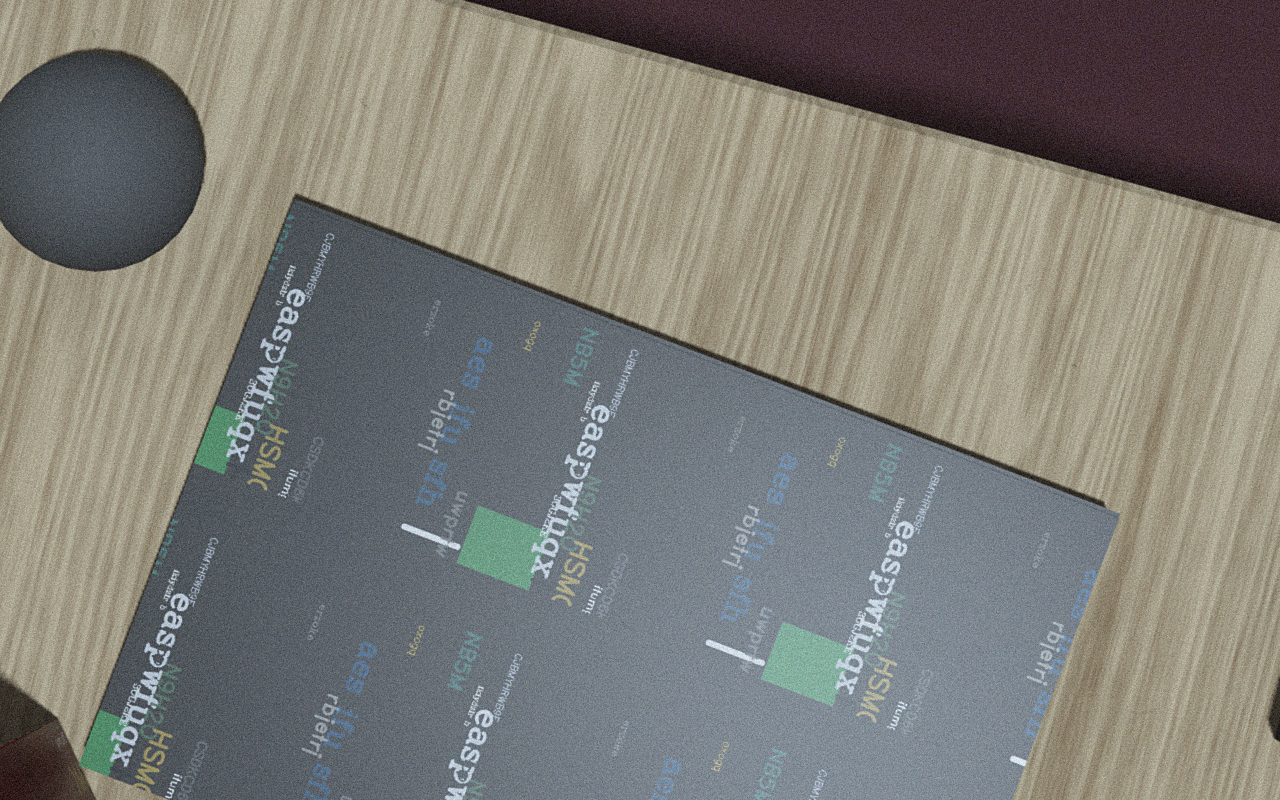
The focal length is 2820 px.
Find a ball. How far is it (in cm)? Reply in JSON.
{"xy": [96, 162], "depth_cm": 53.4}
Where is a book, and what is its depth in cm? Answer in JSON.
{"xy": [572, 567], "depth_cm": 56.0}
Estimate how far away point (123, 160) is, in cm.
53.5
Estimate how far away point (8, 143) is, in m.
0.538
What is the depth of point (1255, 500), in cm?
57.6
